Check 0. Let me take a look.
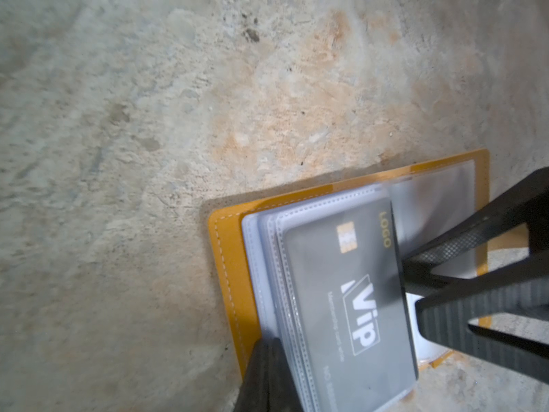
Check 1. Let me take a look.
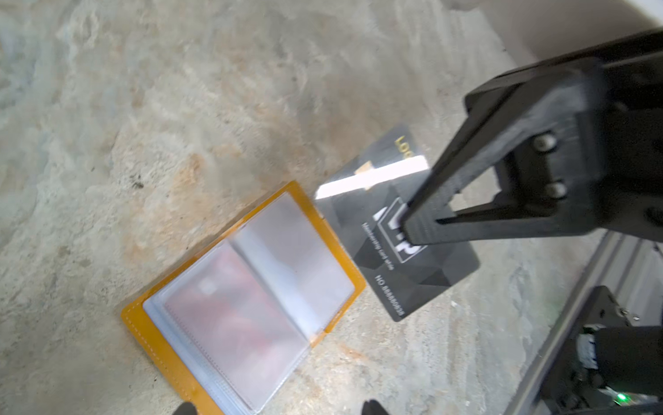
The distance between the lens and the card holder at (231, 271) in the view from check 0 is 8.8 cm.
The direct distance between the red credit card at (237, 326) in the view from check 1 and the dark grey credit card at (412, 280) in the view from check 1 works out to 11.2 cm.
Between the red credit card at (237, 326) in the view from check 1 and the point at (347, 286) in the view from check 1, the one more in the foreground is the red credit card at (237, 326) in the view from check 1.
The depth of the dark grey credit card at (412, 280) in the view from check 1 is 16.9 cm.
